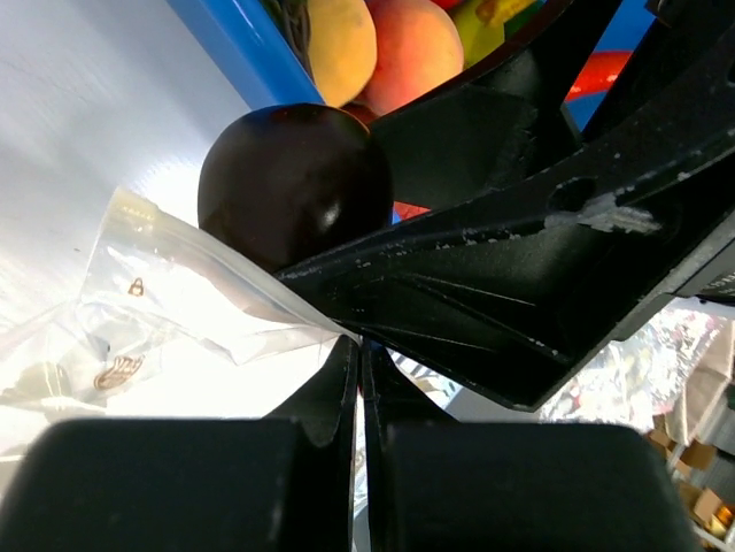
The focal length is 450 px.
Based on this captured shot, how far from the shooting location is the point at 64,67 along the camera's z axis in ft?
0.753

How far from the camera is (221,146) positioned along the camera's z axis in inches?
5.29

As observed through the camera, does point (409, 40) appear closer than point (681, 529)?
No

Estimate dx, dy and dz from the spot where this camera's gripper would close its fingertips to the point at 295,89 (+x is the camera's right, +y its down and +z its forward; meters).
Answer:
(-0.028, -0.096, 0.031)

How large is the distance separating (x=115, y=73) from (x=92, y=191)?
6.7 cm

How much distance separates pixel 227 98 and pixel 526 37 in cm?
20.1

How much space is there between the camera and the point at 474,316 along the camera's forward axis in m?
0.119

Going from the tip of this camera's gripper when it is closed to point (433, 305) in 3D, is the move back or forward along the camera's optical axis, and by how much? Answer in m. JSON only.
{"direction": "back", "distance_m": 0.028}

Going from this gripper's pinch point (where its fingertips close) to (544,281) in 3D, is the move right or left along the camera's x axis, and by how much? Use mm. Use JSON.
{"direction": "right", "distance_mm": 47}

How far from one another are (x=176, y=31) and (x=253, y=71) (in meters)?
0.124

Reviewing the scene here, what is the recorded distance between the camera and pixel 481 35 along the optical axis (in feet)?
1.059

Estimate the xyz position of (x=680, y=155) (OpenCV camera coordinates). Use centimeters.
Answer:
(5.3, -2.1, 7.5)

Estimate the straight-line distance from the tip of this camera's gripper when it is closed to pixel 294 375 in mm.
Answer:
221

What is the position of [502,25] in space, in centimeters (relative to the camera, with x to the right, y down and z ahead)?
(9.9, -18.9, 33.0)

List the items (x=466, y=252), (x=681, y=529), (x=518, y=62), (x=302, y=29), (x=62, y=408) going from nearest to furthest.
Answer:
(x=681, y=529) < (x=466, y=252) < (x=518, y=62) < (x=302, y=29) < (x=62, y=408)

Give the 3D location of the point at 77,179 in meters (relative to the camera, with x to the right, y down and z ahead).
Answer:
(-0.163, -0.056, 0.247)

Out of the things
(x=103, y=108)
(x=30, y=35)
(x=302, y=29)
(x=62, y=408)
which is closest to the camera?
(x=302, y=29)

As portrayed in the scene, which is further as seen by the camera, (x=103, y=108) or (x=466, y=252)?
(x=103, y=108)

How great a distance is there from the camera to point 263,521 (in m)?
0.031

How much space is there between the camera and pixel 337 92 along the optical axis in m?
0.246

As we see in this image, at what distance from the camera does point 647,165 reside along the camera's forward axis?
0.080 metres

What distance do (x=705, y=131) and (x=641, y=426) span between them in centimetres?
92.1

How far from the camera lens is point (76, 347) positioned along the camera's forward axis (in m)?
0.267

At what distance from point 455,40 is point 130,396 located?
0.307 meters

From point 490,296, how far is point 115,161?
0.236 m

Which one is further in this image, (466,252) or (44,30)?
(44,30)

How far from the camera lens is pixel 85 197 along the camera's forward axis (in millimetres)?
252
